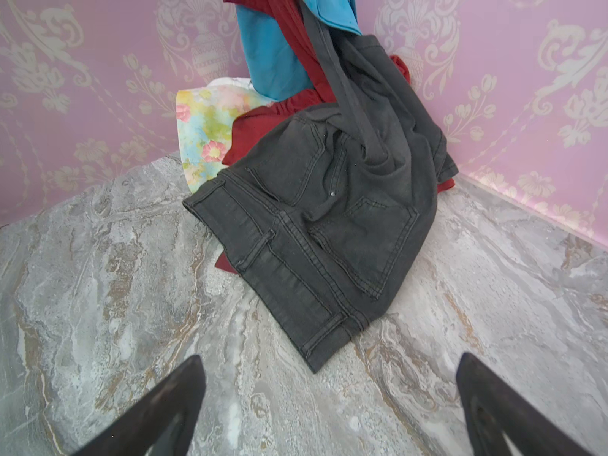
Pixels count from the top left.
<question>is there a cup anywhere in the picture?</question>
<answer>no, there's no cup in view.</answer>
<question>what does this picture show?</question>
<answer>a pile of dark grey denim, red, blue and floral fabric sits on a grey marbled surface against pink patterned walls, with two dark gripper fingers at the bottom.</answer>
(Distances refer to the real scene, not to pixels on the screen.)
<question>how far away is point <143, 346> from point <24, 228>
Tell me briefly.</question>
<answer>I'd say 30.9 cm.</answer>
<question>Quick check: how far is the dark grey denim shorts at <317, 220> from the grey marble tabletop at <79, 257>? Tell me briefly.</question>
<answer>34.1 cm</answer>
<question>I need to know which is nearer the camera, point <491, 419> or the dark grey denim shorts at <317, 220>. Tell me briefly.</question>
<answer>Point <491, 419> is nearer.</answer>
